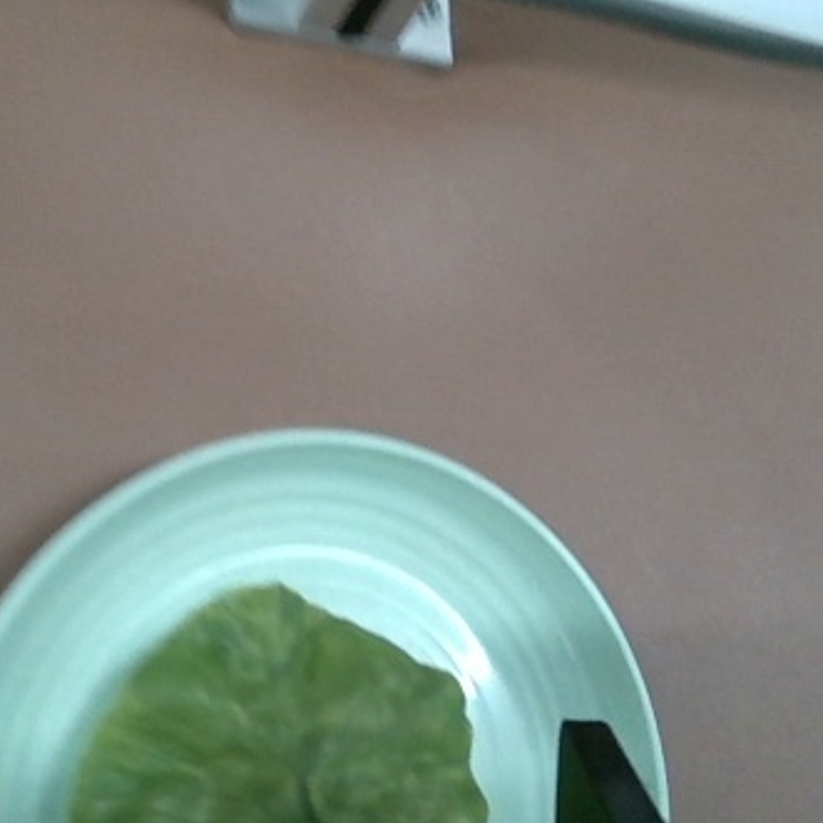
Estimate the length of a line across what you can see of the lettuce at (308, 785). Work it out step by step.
True size ≈ 11.0 cm
Edges: (73, 785), (478, 785)
Size in the image = 478 - 73 = 405 px
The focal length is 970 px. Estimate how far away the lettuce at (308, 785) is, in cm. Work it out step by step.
Depth = focal length · true size / size in the image = 970 · 11.0 / 405 = 26.3 cm
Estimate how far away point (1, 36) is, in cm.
29.0
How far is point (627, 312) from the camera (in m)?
0.35
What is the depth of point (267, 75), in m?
0.32
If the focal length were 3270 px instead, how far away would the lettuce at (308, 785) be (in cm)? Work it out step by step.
Depth = focal length · true size / size in the image = 3270 · 11.0 / 405 = 88.8 cm
